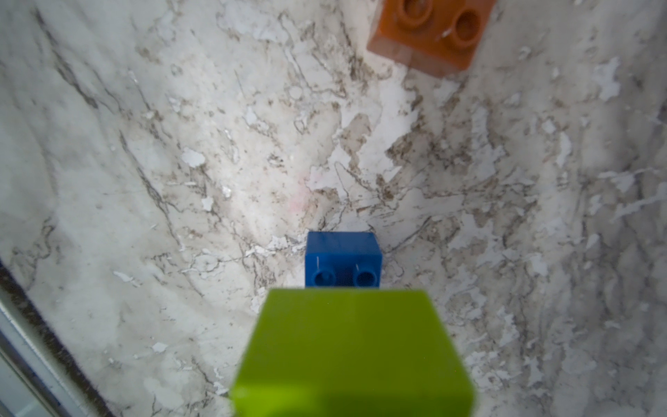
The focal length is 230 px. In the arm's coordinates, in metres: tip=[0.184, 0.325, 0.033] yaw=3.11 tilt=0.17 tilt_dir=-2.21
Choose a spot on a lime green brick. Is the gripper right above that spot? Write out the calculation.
Lime green brick: pixel (387, 367)
Going straight down, the gripper lands at: (331, 293)
Error right in the image ≈ 0.006 m
Error up in the image ≈ 0.035 m (as if seen from straight overhead; perspective puts the point's pixel below the landing spot)
Image right, in the arm's axes = (cos(yaw), sin(yaw)) = (cos(3.11), sin(3.11)) = (-1.000, 0.032)
Image up, in the arm's axes = (-sin(yaw), cos(yaw)) = (-0.032, -1.000)
Move = error right × image right + error up × image up = 0.006 × (-1.000, 0.032) + 0.035 × (-0.032, -1.000) = (-0.007, -0.035) m
Goal = tip + move = (0.184, 0.325) + (-0.007, -0.035) = (0.177, 0.290) m
Length of the move = √((-0.007)² + (-0.035)²) = 0.036 m
Lined up (within 0.02 m)? 0.036 ≥ 0.02, so no
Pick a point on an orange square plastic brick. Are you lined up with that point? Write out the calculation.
Orange square plastic brick: pixel (427, 33)
Going straight down, the gripper lands at: (331, 293)
Error right in the image ≈ 0.027 m
Error up in the image ≈ 0.102 m
Image right, in the arm's axes = (cos(yaw), sin(yaw)) = (cos(3.11), sin(3.11)) = (-1.000, 0.032)
Image up, in the arm's axes = (-sin(yaw), cos(yaw)) = (-0.032, -1.000)
Move = error right × image right + error up × image up = 0.027 × (-1.000, 0.032) + 0.102 × (-0.032, -1.000) = (-0.030, -0.101) m
Goal = tip + move = (0.184, 0.325) + (-0.030, -0.101) = (0.154, 0.224) m
Length of the move = √((-0.030)² + (-0.101)²) = 0.105 m
Lined up (within 0.02 m)? 0.105 ≥ 0.02, so no
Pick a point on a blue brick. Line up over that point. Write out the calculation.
Blue brick: pixel (344, 255)
Going straight down, the gripper lands at: (331, 293)
Error right in the image ≈ 0.003 m
Error up in the image ≈ 0.031 m
Image right, in the arm's axes = (cos(yaw), sin(yaw)) = (cos(3.11), sin(3.11)) = (-1.000, 0.032)
Image up, in the arm's axes = (-sin(yaw), cos(yaw)) = (-0.032, -1.000)
Move = error right × image right + error up × image up = 0.003 × (-1.000, 0.032) + 0.031 × (-0.032, -1.000) = (-0.004, -0.031) m
Goal = tip + move = (0.184, 0.325) + (-0.004, -0.031) = (0.180, 0.294) m
Length of the move = √((-0.004)² + (-0.031)²) = 0.031 m
Lined up before moving (within 0.02 m)? 0.031 ≥ 0.02, so no
